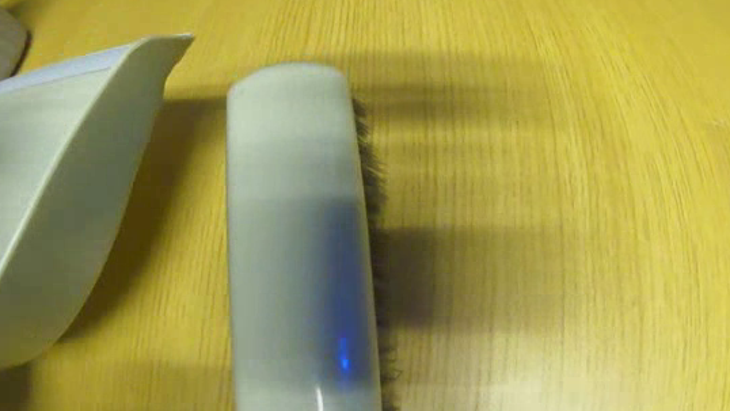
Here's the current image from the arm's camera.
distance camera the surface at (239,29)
22.0 centimeters.
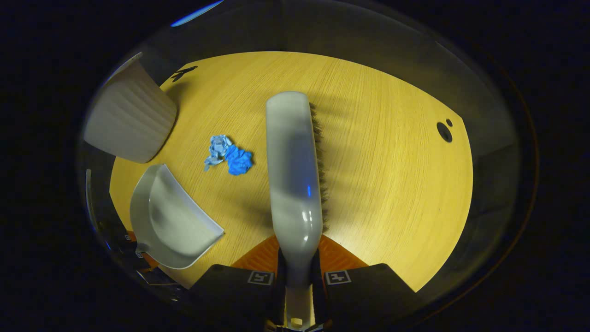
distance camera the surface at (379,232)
16.1 centimeters.
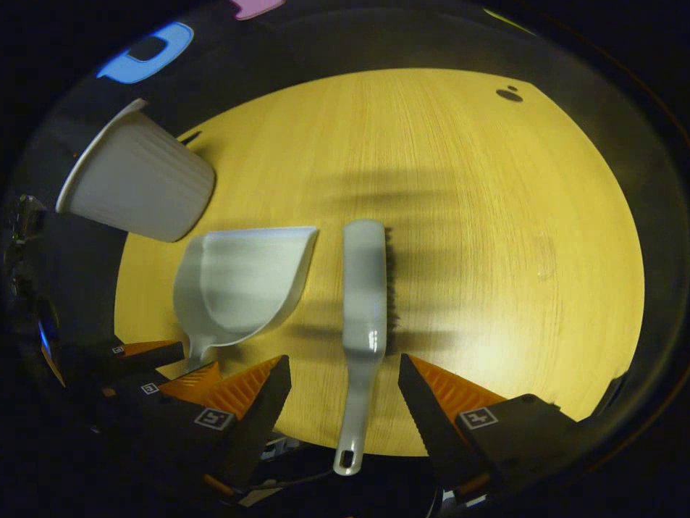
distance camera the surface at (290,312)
23.8 centimeters.
